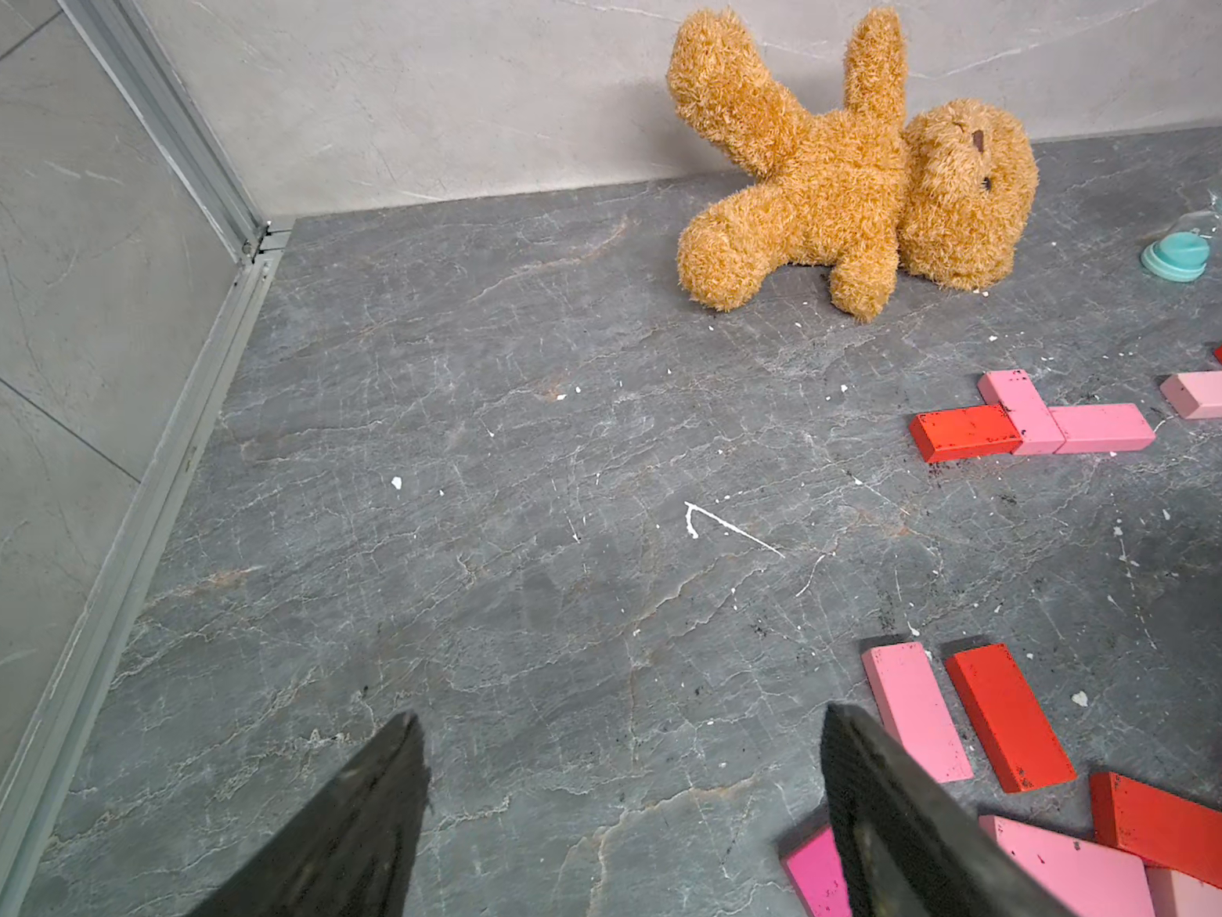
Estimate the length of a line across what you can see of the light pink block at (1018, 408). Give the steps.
Physical size: about 6.1 cm
Edges: (998, 371), (1044, 454)
Apparent size = sqrt((1044 - 998)^2 + (454 - 371)^2) = 95 px
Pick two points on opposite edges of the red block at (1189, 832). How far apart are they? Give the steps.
Physical size: about 2.9 cm
Edges: (1175, 868), (1200, 805)
Apparent size = sqrt((1200 - 1175)^2 + (868 - 805)^2) = 68 px
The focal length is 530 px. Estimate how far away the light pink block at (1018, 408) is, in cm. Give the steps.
Distance from the camera = focal length * physical size / apparent size = 530 * 6.1 / 95 = 34.0 cm
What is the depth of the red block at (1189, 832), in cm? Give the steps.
Distance from the camera = focal length * physical size / apparent size = 530 * 2.9 / 68 = 22.6 cm
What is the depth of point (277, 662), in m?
0.297
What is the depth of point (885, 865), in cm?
7.2
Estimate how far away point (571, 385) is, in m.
0.401
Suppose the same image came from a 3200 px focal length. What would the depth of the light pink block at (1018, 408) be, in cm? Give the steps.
Distance from the camera = focal length * physical size / apparent size = 3200 * 6.1 / 95 = 205.5 cm
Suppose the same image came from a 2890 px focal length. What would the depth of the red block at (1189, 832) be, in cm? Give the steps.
Distance from the camera = focal length * physical size / apparent size = 2890 * 2.9 / 68 = 123.2 cm
